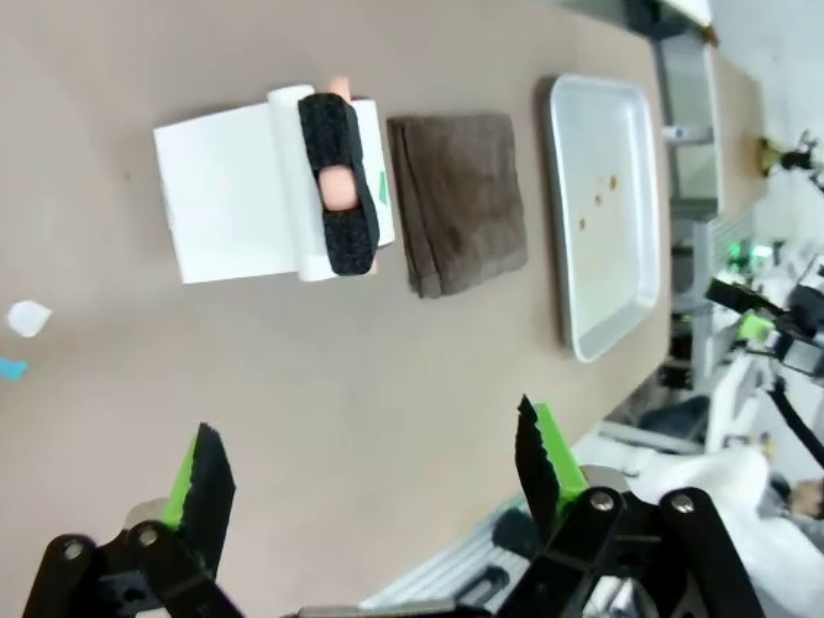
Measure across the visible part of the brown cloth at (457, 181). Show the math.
Actual span ≈ 16.2 cm
Edge pixels: (448, 116), (472, 286)
Span in the image = √((472 - 448)² + (286 - 116)²) = 172 px
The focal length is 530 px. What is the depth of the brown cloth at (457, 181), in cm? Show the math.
Depth = focal length · actual span / span in the image = 530 · 16.2 / 172 = 49.9 cm
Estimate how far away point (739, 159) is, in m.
1.77
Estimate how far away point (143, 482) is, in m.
0.32
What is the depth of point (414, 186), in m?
0.44
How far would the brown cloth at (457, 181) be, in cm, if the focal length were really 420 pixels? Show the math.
Depth = focal length · actual span / span in the image = 420 · 16.2 / 172 = 39.6 cm
